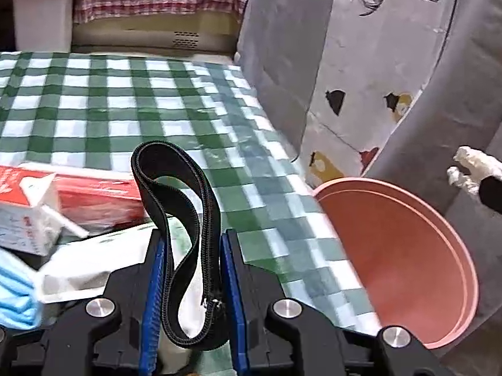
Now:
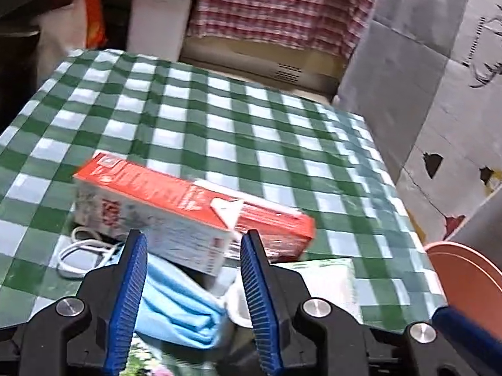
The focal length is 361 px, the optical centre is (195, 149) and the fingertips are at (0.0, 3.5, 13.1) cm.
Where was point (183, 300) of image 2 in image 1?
[10, 284]
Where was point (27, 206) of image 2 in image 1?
out of view
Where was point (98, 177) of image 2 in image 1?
out of view
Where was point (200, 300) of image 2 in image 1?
[22, 281]
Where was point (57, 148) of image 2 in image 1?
out of view
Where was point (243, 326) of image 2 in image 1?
[45, 302]
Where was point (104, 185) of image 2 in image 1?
out of view
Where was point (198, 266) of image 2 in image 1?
[26, 247]
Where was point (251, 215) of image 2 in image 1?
[74, 188]
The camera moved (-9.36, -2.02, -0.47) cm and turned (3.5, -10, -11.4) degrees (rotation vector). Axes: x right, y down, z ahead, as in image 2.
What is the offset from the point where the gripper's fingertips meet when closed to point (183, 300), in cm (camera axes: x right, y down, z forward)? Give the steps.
In image 1: (10, 284)
Lens distortion: too large to triangulate
Estimated depth ≈ 22.0 cm
Right of the camera ≈ -0.8 cm
Down from the camera ≈ 9.9 cm
Offset = (right, down, depth) - fingertips = (-0.8, 9.9, 22.0) - (0.0, 3.5, 13.1) = (-0.8, 6.4, 8.9) cm
Would the fingertips close on that exact spot? no
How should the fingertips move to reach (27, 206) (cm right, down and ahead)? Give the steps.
In image 1: out of view, so can't triangulate
Estimated depth ≈ 27.4 cm
Right of the camera ≈ -14.0 cm
Down from the camera ≈ 4.8 cm
Offset = (right, down, depth) - fingertips = (-14.0, 4.8, 27.4) - (0.0, 3.5, 13.1) = (-14.0, 1.3, 14.3) cm
Would the fingertips close on that exact spot? no
